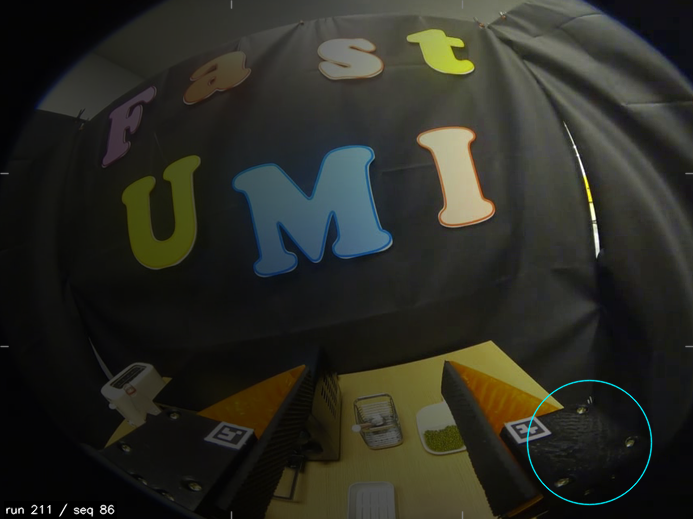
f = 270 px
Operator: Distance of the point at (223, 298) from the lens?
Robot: approximately 0.635 m
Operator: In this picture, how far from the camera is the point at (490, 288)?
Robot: approximately 0.632 m
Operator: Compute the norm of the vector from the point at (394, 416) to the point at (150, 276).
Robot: approximately 0.759 m
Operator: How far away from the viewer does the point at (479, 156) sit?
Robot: approximately 0.590 m
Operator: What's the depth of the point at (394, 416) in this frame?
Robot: approximately 0.418 m
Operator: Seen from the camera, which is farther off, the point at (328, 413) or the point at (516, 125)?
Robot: the point at (516, 125)
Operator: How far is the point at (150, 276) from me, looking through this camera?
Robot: approximately 0.602 m
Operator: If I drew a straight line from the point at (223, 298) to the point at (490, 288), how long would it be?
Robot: approximately 0.728 m
